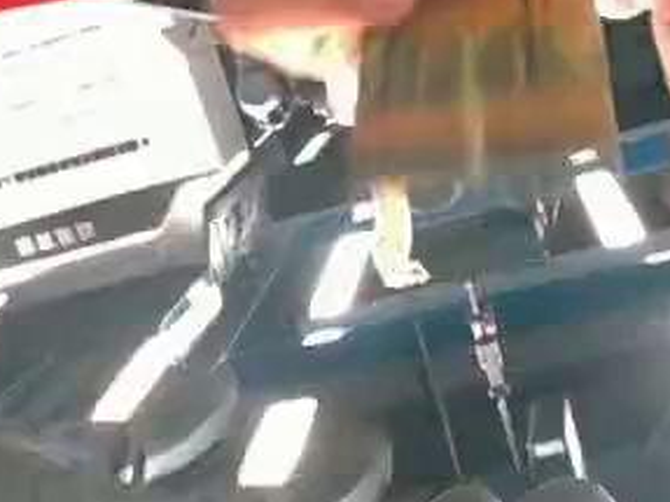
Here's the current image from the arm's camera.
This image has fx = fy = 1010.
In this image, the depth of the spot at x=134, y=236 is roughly twenty-five feet.
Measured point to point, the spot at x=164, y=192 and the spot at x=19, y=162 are four feet apart.
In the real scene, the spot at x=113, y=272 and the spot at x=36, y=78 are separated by five feet, point to point.
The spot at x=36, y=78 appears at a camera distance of twenty-four feet.
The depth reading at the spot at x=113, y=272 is twenty-five feet.
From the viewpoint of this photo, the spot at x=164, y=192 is twenty-five feet away.
